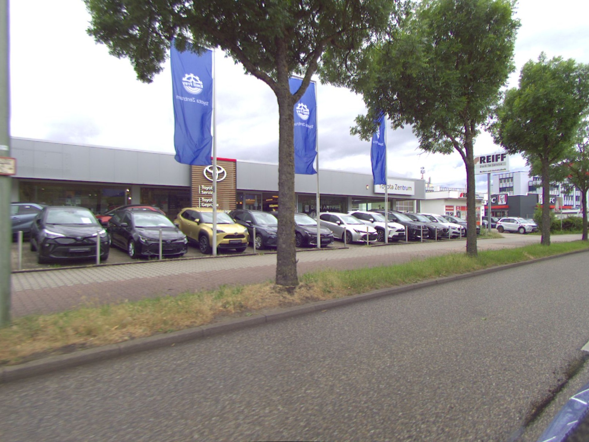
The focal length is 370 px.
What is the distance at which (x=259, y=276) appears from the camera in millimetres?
8770

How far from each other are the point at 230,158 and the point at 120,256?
29.5 ft

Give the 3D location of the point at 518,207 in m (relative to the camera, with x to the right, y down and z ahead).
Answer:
(41.03, -2.41, 67.68)

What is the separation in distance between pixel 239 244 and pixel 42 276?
21.9ft

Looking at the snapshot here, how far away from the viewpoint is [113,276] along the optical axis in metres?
8.42

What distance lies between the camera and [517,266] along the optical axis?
1173 centimetres

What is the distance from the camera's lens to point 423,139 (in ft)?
43.6

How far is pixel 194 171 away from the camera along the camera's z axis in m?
18.4

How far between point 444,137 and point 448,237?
482 inches

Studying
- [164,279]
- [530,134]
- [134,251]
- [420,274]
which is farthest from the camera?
[530,134]

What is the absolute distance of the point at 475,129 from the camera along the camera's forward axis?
12051 millimetres

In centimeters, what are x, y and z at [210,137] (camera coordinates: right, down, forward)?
(-288, -274, 1240)

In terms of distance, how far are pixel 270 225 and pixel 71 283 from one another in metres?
8.61

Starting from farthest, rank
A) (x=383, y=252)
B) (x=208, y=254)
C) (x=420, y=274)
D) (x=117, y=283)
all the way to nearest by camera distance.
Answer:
(x=383, y=252)
(x=208, y=254)
(x=420, y=274)
(x=117, y=283)

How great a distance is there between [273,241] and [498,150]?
22.0 m

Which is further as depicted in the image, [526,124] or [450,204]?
[450,204]

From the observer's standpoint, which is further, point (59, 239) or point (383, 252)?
point (383, 252)

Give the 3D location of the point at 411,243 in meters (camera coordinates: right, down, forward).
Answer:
(6.12, 1.12, 19.30)

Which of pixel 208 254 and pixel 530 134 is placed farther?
pixel 530 134

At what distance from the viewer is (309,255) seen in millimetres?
13142

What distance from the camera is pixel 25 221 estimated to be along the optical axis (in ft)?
46.4

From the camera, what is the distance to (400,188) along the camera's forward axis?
90.1 feet

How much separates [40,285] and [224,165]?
12614 mm
